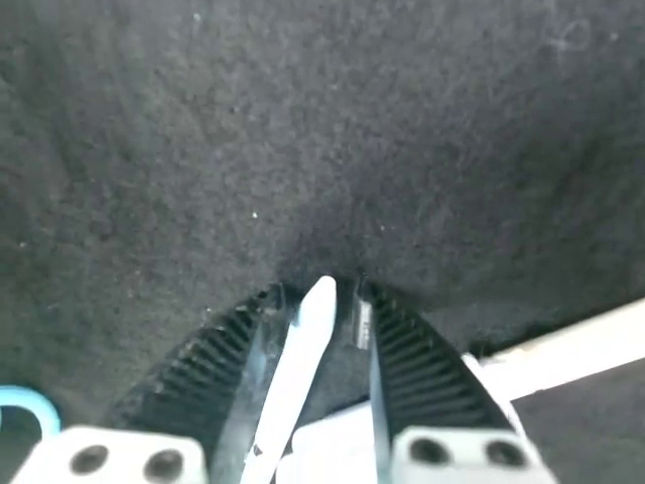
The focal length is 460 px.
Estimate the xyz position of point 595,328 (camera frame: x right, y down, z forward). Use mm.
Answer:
(70, 23, 115)

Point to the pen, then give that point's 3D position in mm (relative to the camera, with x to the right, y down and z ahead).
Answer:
(300,353), at (-5, 33, 129)

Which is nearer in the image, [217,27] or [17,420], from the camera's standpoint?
[217,27]

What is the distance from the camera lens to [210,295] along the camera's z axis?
0.123 meters

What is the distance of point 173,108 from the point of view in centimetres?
9.2

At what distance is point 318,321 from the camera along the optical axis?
0.399ft

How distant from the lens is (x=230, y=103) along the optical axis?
0.297 ft

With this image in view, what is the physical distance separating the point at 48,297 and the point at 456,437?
0.373 ft

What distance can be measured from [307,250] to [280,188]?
0.018m

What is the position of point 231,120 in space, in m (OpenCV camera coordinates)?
(-0.017, -0.024, 0.092)

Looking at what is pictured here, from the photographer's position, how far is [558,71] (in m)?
0.082

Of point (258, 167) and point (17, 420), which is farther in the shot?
point (17, 420)

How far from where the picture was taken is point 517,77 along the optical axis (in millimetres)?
83

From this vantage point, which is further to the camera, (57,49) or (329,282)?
(329,282)

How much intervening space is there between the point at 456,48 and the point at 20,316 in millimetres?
137

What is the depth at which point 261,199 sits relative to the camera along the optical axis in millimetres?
103

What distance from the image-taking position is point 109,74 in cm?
8.9

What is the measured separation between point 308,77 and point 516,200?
0.051 meters
